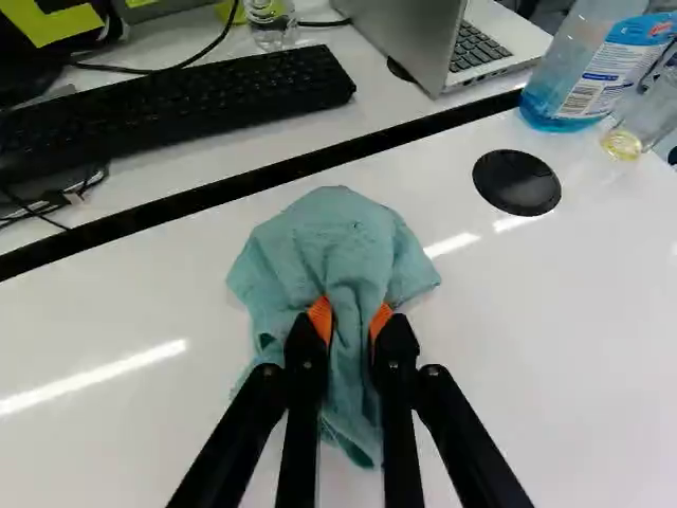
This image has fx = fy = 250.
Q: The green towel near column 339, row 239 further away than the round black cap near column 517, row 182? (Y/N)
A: N.
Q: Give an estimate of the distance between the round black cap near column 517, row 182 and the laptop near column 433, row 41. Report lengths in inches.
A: 7
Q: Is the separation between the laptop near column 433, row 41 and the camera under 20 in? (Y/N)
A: Y.
